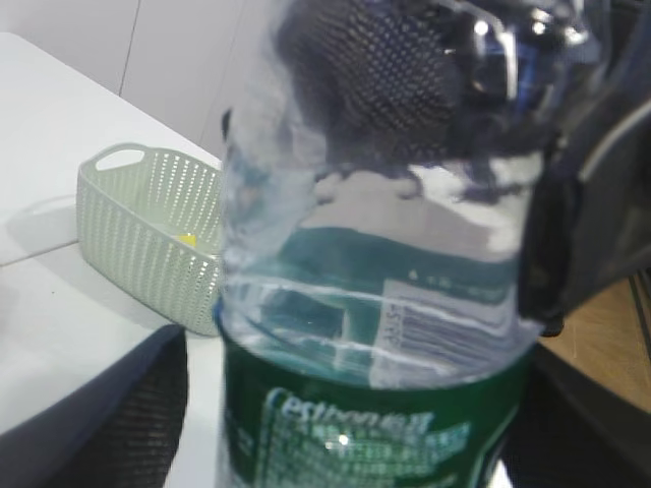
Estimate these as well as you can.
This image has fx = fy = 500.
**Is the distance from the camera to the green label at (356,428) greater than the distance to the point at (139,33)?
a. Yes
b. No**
b

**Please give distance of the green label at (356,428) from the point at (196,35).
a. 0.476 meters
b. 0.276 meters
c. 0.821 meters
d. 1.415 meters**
d

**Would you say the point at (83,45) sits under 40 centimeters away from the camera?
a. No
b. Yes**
a

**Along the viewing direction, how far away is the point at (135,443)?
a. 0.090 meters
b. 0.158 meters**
a

